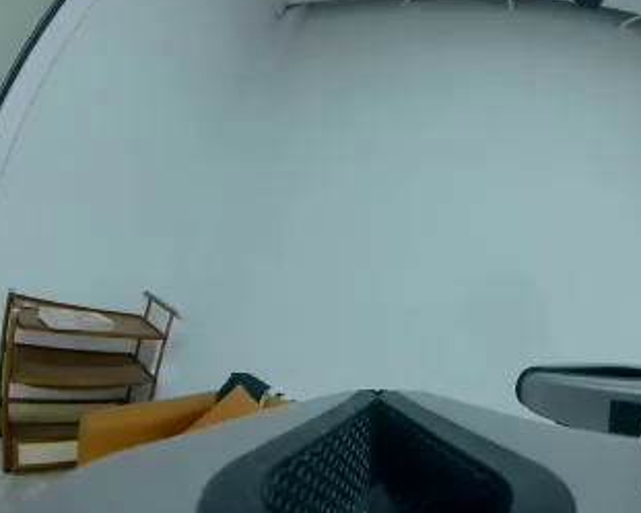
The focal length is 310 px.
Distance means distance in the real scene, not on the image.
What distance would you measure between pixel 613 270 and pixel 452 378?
0.717 meters

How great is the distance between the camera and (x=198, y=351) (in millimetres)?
1549

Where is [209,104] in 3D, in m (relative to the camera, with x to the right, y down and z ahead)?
(-0.639, -0.826, 1.615)

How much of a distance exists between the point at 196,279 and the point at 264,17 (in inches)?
63.54

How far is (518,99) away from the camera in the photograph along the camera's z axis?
1043mm

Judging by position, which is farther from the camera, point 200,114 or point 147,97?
point 200,114

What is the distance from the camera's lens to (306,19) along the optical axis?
1661mm

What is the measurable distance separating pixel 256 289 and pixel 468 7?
5.860 feet

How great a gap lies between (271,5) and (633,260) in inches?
93.28

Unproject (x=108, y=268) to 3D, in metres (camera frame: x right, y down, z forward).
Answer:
(-1.028, 0.067, 1.424)

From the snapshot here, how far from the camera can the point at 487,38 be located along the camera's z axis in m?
1.137

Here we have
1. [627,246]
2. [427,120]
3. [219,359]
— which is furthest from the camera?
[219,359]

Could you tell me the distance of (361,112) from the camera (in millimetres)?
1364

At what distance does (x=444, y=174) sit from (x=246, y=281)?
100.7cm

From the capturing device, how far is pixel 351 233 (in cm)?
128.4

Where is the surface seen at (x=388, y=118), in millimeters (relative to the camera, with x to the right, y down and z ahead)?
(290, -626, 1297)

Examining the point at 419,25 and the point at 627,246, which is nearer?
the point at 627,246

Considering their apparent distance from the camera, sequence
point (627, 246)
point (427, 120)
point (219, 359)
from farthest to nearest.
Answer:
point (219, 359) → point (427, 120) → point (627, 246)

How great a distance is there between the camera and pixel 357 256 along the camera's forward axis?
4.120 feet

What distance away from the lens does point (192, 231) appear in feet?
5.557

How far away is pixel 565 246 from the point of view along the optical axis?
0.899 meters

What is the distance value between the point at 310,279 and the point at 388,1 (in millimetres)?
1605

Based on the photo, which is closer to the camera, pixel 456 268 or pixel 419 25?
pixel 456 268
